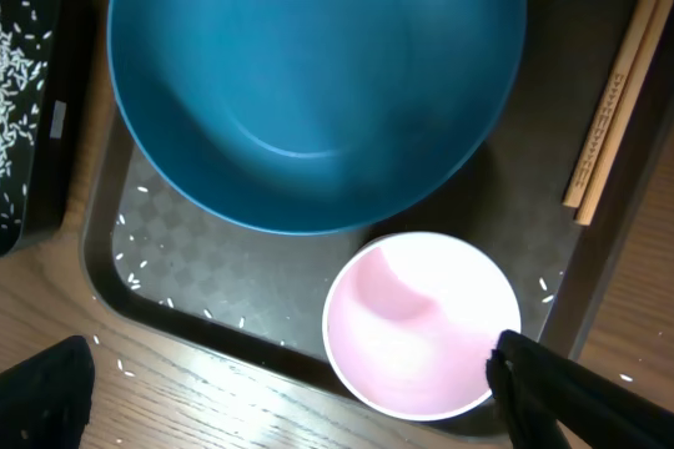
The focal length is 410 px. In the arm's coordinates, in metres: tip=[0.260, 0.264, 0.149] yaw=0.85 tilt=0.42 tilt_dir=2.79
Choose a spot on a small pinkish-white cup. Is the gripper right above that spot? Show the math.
Small pinkish-white cup: pixel (422, 306)
Spot straight below the gripper: (326, 270)
Offset right in the picture ≈ 0.056 m
Offset up in the picture ≈ -0.019 m
Picture right, in the arm's axes = (cos(yaw), sin(yaw)) = (cos(0.85), sin(0.85)) = (0.660, 0.751)
Picture up, in the arm's axes = (-sin(yaw), cos(yaw)) = (-0.751, 0.660)
Move = offset right × picture right + offset up × picture up = 0.056 × (0.660, 0.751) + (-0.019) × (-0.751, 0.660) = (0.051, 0.030) m
Target = tip + move = (0.260, 0.264) + (0.051, 0.030) = (0.311, 0.294) m
Length of the move = √(0.051² + 0.030²) = 0.059 m
Lined up (within 0.02 m)? 0.059 ≥ 0.02, so no
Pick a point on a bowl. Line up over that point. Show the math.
Bowl: pixel (308, 106)
Spot straight below the gripper: (326, 270)
Offset right in the picture ≈ -0.011 m
Offset up in the picture ≈ 0.099 m
Picture right, in the arm's axes = (cos(yaw), sin(yaw)) = (cos(0.85), sin(0.85)) = (0.660, 0.751)
Picture up, in the arm's axes = (-sin(yaw), cos(yaw)) = (-0.751, 0.660)
Move = offset right × picture right + offset up × picture up = -0.011 × (0.660, 0.751) + 0.099 × (-0.751, 0.660) = (-0.082, 0.057) m
Target = tip + move = (0.260, 0.264) + (-0.082, 0.057) = (0.178, 0.321) m
Length of the move = √((-0.082)² + 0.057²) = 0.100 m
Already lined up (within 0.02 m)? 0.100 ≥ 0.02, so no
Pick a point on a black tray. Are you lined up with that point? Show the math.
Black tray: pixel (234, 272)
Spot straight below the gripper: (326, 270)
Offset right in the picture ≈ -0.060 m
Offset up in the picture ≈ -0.003 m
Picture right, in the arm's axes = (cos(yaw), sin(yaw)) = (cos(0.85), sin(0.85)) = (0.660, 0.751)
Picture up, in the arm's axes = (-sin(yaw), cos(yaw)) = (-0.751, 0.660)
Move = offset right × picture right + offset up × picture up = -0.060 × (0.660, 0.751) + (-0.003) × (-0.751, 0.660) = (-0.037, -0.047) m
Target = tip + move = (0.260, 0.264) + (-0.037, -0.047) = (0.223, 0.217) m
Length of the move = √((-0.037)² + (-0.047)²) = 0.060 m
Lined up (within 0.02 m)? 0.060 ≥ 0.02, so no
